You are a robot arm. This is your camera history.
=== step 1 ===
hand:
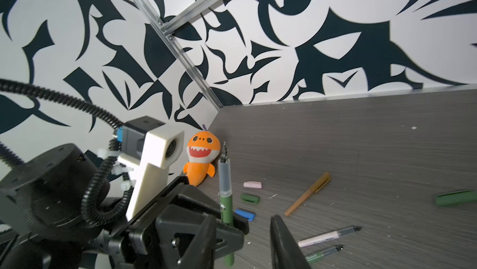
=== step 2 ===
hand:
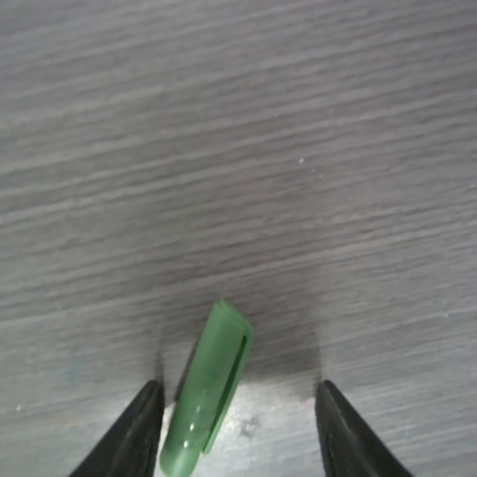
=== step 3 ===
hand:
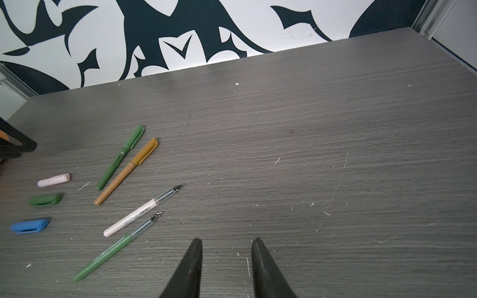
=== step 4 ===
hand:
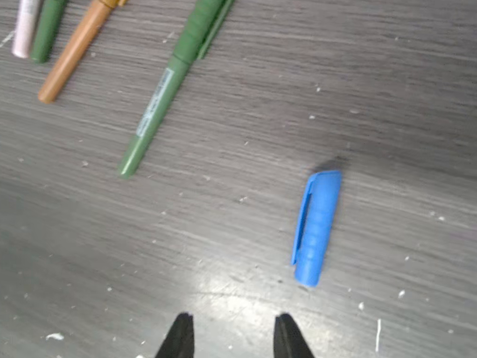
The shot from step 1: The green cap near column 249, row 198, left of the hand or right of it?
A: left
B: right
B: right

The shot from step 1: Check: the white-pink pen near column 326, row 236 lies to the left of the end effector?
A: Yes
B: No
B: No

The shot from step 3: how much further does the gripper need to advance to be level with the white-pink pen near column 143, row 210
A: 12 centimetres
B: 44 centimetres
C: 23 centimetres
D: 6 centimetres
A: 12 centimetres

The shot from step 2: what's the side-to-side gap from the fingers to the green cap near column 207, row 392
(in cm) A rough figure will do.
1 centimetre to the left

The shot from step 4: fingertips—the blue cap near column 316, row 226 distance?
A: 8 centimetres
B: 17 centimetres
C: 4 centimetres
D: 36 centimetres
A: 8 centimetres

